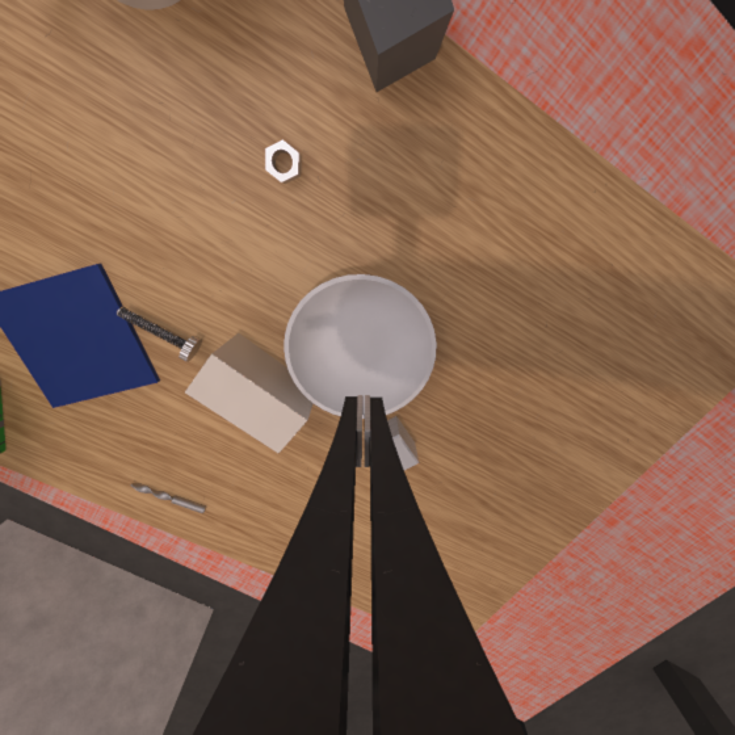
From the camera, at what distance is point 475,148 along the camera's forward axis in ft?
0.711

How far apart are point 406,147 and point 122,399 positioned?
0.278 meters

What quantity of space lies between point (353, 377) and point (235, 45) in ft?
0.691

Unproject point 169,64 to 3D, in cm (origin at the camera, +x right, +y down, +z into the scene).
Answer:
(-11.3, -17.3, 20.2)

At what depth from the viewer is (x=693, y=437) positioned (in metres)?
0.291

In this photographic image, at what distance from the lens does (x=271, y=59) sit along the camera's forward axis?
0.660 ft

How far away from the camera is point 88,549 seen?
3.970ft

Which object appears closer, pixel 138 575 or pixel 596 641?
pixel 596 641

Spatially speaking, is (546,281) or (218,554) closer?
(546,281)

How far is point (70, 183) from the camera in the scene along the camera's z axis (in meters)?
0.224

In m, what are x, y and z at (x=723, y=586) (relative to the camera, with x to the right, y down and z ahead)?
(0.357, 0.219, 0.353)

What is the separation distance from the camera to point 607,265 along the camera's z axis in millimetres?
241

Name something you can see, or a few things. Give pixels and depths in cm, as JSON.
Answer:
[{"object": "nut", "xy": [272, 158], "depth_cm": 21.2}, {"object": "bolt", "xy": [162, 332], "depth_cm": 24.7}, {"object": "bowl", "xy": [360, 343], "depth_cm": 25.8}, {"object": "block", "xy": [252, 393], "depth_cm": 22.4}, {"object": "tile", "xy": [75, 336], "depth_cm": 25.7}]

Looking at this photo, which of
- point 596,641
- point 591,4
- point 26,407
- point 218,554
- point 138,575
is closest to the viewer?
point 591,4

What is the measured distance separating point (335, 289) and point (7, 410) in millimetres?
288

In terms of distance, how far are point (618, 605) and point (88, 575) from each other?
1.497 metres

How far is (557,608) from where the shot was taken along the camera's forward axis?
0.366 m

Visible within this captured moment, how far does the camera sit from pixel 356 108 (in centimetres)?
20.9
